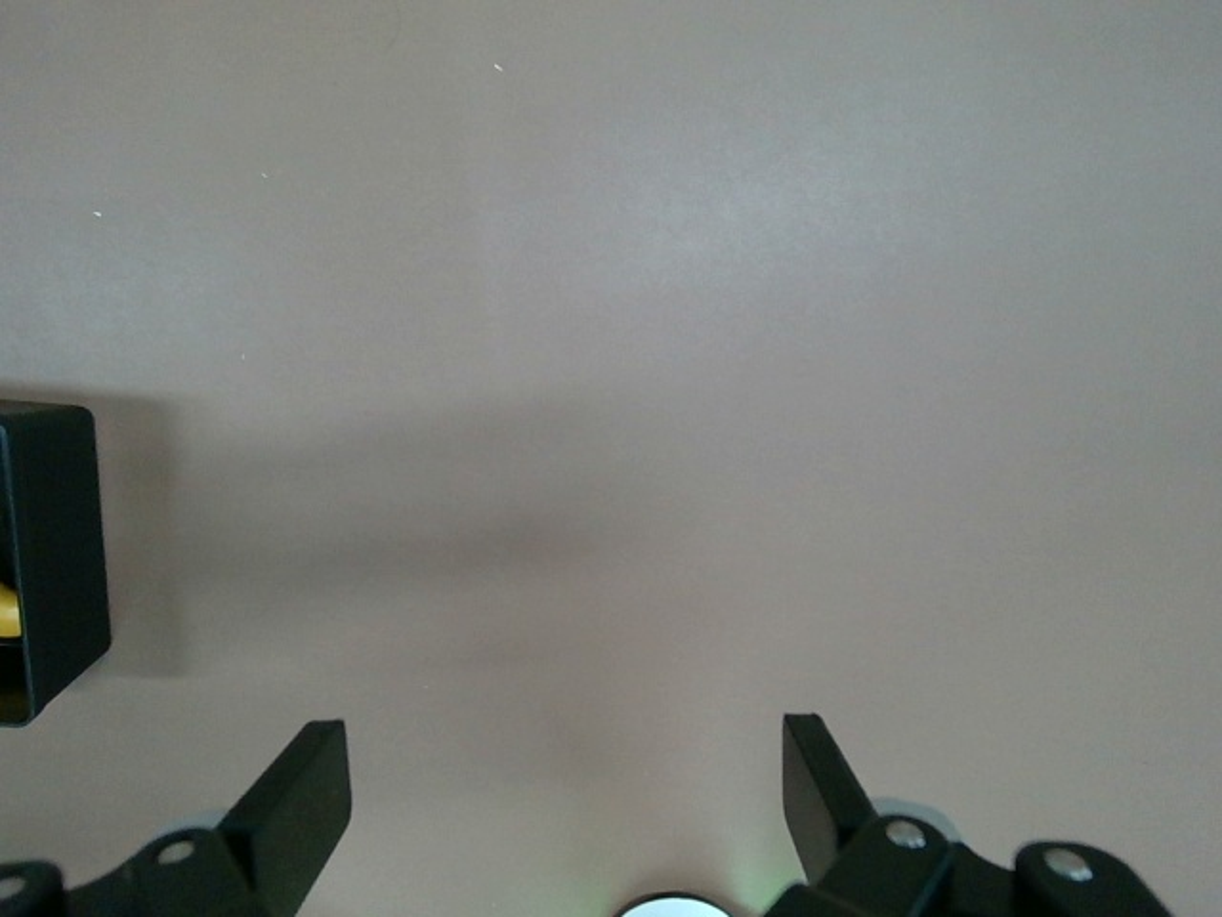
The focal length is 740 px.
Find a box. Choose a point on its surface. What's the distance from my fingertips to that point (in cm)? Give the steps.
Where the fingertips would meet: at (567, 730), depth ≈ 16.4 cm
Box: at (50, 554), depth ≈ 55.8 cm
Forward = object depth − fingertip depth = 55.8 − 16.4 = 39.4 cm
Right of the fingertips ≈ -42.0 cm
Down from the fingertips ≈ 1.2 cm
Straight-line distance = √(forward² + right² + down²) = √(39.4² + (-42.0)² + 1.2²) = 57.6 cm
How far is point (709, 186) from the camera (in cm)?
56.8
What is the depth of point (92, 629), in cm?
61.8
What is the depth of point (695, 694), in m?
0.661
